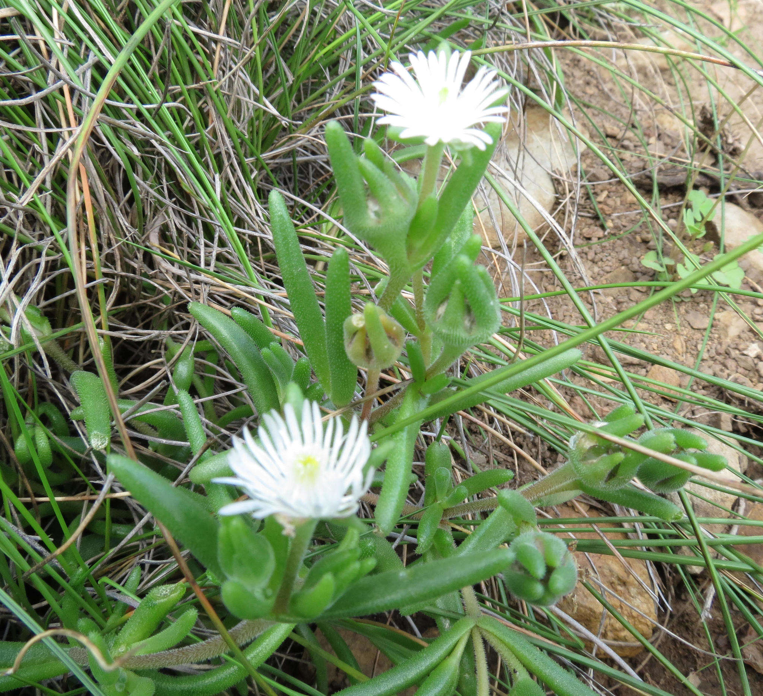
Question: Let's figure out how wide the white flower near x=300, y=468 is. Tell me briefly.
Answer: I'd say 0.024 metres.

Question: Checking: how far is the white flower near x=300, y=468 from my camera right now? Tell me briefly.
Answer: The white flower near x=300, y=468 sits about 0.139 metres away.

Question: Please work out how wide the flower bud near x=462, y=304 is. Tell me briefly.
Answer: Probably around 0.013 metres.

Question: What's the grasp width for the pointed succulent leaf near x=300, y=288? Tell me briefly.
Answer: Maybe 0.005 metres.

